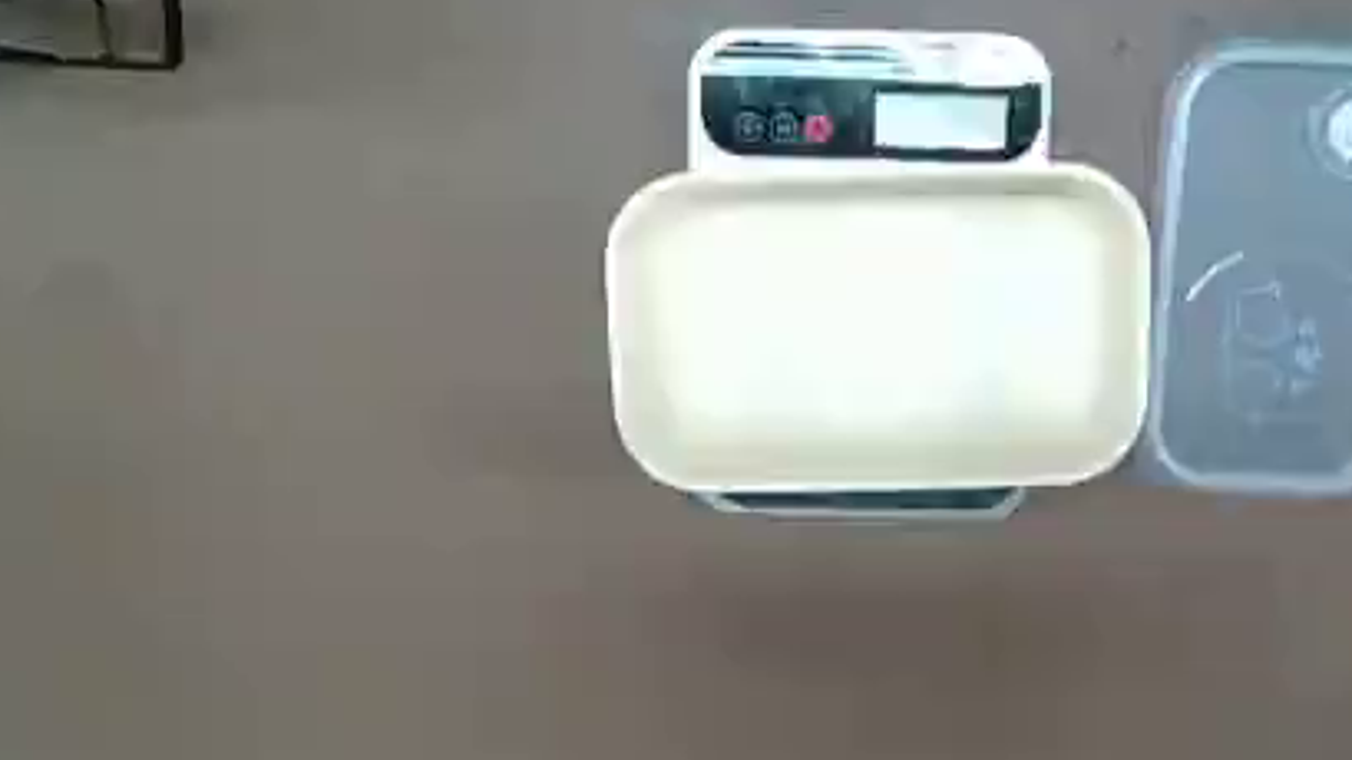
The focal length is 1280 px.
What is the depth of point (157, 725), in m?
0.611
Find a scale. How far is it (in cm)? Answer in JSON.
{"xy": [874, 123], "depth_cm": 52.7}
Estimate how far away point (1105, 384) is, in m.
0.496
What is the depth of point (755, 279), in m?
0.521
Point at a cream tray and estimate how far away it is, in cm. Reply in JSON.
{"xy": [880, 315], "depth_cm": 51.9}
